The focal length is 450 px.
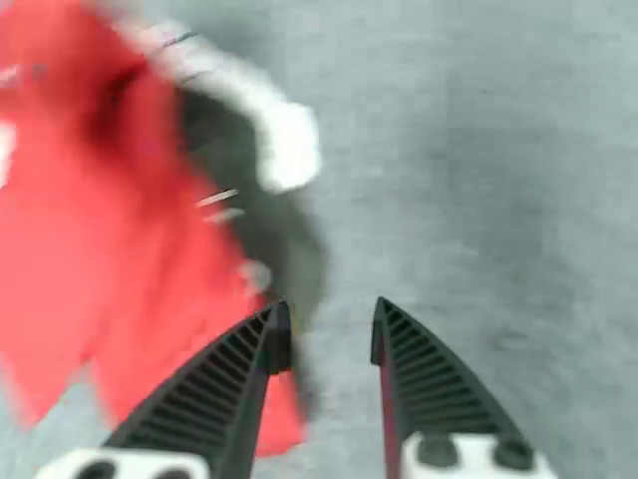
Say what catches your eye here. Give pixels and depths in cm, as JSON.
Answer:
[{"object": "white garment", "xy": [284, 151], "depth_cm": 28.3}, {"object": "dark shirt", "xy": [240, 191], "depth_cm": 25.9}, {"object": "red shirt", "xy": [91, 231], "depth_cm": 19.2}]

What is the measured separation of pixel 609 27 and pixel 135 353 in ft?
1.10

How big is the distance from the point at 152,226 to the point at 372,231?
0.14 meters

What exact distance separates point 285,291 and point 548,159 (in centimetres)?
18.4

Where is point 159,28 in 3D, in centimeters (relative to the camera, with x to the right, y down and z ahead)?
(-10.3, -13.8, 29.3)

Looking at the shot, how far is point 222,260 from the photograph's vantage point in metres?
0.21

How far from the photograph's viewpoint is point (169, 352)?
0.21m

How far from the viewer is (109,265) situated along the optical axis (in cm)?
19.2

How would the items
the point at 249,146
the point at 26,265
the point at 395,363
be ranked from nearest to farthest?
the point at 395,363, the point at 26,265, the point at 249,146

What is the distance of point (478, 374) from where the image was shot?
28.2 cm

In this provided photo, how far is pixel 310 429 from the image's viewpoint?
286 millimetres

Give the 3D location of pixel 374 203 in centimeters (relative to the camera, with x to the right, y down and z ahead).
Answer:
(3.6, -2.5, 29.0)

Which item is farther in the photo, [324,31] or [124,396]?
[324,31]

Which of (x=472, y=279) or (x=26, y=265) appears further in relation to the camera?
(x=472, y=279)

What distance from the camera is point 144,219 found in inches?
7.72

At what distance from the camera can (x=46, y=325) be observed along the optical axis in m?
0.19

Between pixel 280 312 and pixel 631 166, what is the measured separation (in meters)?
0.27

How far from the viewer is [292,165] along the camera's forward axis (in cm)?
28.4
